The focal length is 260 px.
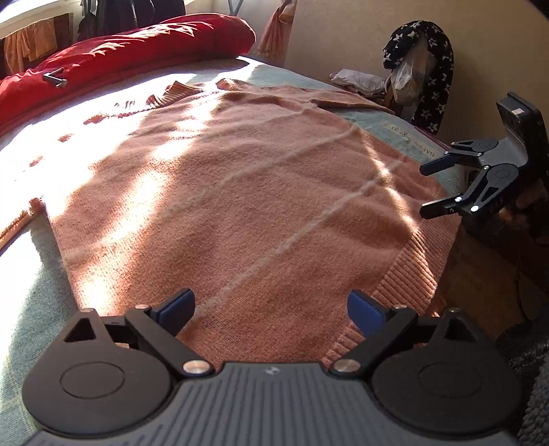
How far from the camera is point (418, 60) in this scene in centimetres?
81.6

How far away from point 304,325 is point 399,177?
27.1 cm

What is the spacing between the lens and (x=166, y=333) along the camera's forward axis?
7.5cm

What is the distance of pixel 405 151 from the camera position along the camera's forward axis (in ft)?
1.41

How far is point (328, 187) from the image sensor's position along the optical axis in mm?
269

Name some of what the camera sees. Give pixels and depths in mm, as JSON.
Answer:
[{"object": "star-patterned scarf", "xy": [441, 71], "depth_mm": 826}, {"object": "salmon-pink knit sweater", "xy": [240, 178], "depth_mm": 248}]

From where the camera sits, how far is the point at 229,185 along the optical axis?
241 mm

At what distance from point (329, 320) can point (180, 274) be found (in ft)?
0.35

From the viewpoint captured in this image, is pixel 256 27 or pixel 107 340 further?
pixel 256 27

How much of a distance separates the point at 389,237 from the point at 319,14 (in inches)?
75.81

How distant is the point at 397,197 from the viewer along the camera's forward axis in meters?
0.29

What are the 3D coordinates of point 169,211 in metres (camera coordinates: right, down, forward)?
(-0.087, -0.017, 0.206)

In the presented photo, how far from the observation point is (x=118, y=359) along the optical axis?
0.06 metres

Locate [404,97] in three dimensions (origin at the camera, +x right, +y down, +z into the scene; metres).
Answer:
(0.590, -0.600, 0.917)

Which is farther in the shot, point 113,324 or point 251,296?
point 251,296

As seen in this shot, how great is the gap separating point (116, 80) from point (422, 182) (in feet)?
2.52

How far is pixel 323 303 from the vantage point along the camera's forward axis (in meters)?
0.17
